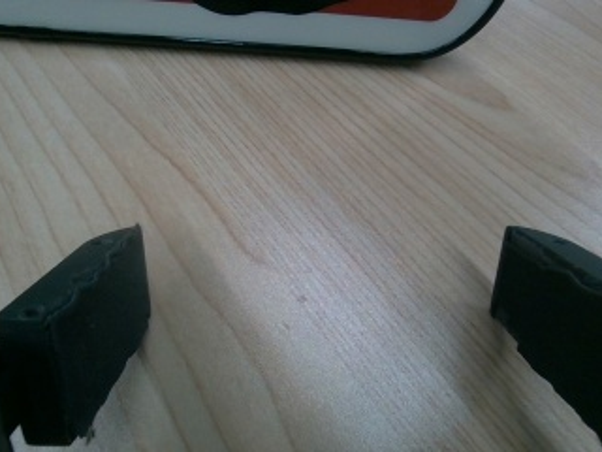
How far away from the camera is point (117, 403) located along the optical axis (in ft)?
0.289

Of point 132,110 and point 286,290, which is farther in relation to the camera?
point 132,110

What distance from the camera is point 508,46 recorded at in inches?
5.73

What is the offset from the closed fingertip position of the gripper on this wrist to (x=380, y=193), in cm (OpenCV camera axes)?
(1.8, -1.6, 0.3)

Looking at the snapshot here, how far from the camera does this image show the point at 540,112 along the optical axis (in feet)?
0.431

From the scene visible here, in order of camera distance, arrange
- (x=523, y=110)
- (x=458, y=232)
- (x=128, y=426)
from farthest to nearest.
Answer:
(x=523, y=110)
(x=458, y=232)
(x=128, y=426)

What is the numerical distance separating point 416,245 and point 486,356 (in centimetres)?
3.1

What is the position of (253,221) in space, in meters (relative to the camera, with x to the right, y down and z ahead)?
(-0.013, -0.001, 0.110)

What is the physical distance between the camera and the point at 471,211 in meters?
0.114

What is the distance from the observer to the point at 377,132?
12.6cm

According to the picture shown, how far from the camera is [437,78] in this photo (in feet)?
0.450

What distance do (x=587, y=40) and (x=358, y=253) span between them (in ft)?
0.395

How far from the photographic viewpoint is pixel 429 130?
12.7cm

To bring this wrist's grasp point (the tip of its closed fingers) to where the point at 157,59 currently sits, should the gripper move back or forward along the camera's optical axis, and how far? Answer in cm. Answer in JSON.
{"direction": "forward", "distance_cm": 2.6}

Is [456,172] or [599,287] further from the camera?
[456,172]

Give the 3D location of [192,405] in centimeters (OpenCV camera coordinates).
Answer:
(-2.4, 3.9, 8.9)

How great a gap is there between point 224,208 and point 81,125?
55 millimetres

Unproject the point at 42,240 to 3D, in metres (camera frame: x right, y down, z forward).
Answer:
(-0.069, 0.004, 0.106)

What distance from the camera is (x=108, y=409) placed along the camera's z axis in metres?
0.087

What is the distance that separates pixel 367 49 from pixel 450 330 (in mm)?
87

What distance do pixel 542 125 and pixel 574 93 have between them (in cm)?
2.0

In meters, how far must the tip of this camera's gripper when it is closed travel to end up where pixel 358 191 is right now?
0.020

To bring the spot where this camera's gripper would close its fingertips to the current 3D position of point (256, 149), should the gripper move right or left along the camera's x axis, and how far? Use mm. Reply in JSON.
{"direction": "left", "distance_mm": 18}

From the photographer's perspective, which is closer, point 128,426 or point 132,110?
point 128,426

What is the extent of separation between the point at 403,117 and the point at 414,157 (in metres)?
0.015

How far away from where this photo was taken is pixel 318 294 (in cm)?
10.1

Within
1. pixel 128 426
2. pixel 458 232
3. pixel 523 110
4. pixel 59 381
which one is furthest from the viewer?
pixel 523 110
